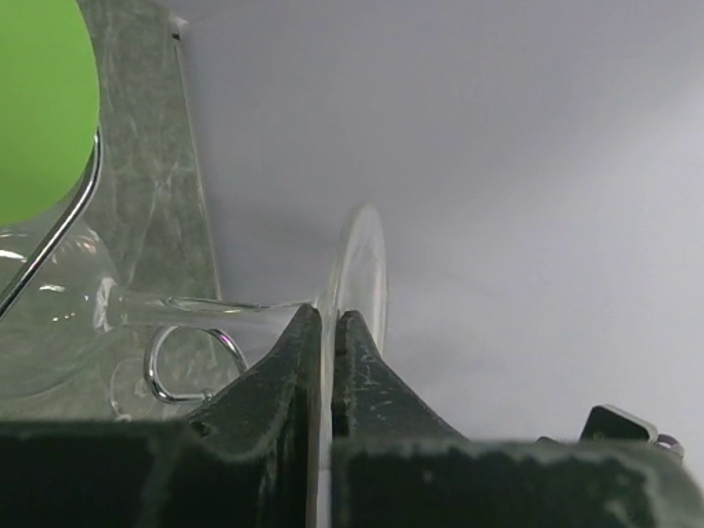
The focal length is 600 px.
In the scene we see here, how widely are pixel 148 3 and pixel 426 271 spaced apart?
49.6 centimetres

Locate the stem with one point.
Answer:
(188, 311)

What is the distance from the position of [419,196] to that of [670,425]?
16.10 inches

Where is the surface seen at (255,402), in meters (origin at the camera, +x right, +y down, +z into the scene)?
(-0.014, 0.020, 0.087)

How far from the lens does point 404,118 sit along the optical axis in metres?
0.759

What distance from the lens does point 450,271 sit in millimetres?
763

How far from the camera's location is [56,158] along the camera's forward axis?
0.136 m

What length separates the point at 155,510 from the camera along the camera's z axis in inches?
1.27

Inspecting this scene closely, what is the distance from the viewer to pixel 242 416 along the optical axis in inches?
3.21

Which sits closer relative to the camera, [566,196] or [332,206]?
[566,196]

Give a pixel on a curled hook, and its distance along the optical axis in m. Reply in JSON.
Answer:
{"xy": [179, 361], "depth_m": 0.690}

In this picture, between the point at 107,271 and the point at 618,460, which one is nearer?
the point at 618,460

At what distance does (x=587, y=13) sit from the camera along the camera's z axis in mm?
676

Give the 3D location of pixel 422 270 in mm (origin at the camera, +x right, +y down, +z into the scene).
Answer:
(92, 8, 774)

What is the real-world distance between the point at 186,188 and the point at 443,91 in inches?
13.85

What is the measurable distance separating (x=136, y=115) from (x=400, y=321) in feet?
1.364

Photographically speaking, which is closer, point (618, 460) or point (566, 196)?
point (618, 460)

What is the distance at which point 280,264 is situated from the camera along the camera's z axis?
0.838 meters

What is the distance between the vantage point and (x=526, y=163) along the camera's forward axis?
2.354 ft
